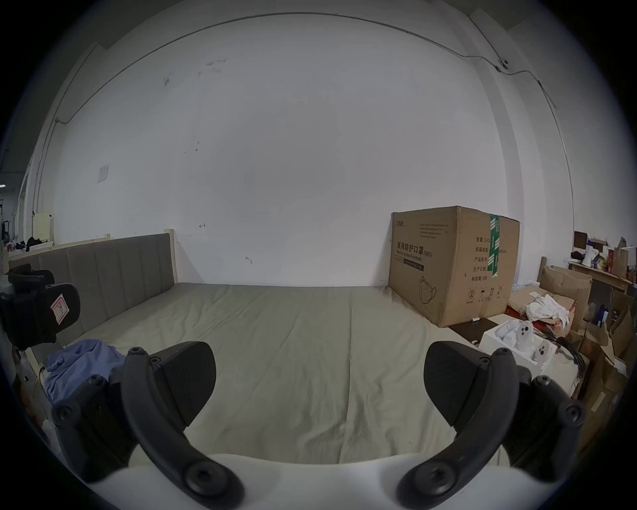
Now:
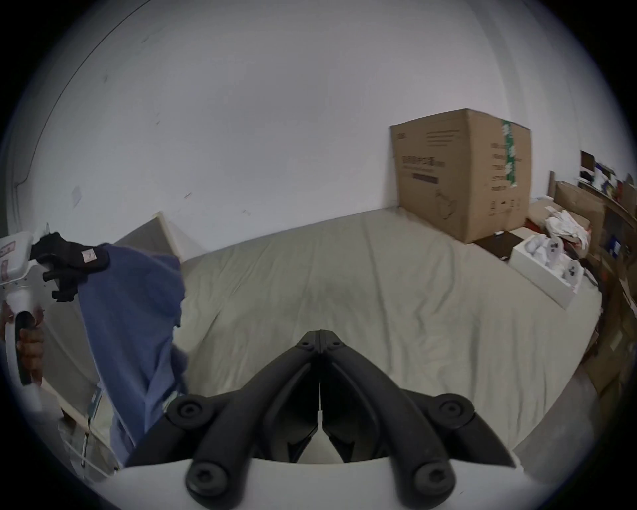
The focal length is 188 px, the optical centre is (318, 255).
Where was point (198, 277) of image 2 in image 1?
[189, 302]
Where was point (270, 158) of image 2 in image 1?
[283, 219]
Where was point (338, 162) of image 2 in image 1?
[341, 237]
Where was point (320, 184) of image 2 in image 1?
[320, 253]
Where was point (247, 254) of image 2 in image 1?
[239, 297]
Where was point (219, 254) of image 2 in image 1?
[213, 289]
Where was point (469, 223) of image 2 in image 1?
[446, 309]
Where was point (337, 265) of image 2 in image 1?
[318, 328]
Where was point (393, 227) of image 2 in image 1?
[377, 305]
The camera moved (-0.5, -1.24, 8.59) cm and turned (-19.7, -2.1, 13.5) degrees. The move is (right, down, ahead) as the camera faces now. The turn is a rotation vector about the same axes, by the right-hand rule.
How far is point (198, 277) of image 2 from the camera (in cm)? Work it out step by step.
Match in image 1: (189, 302)
Lens distortion: too large to triangulate
Depth ≈ 80.6 cm
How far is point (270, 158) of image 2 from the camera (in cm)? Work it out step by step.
Match in image 1: (283, 219)
Lens distortion: too large to triangulate
Depth ≈ 92.4 cm
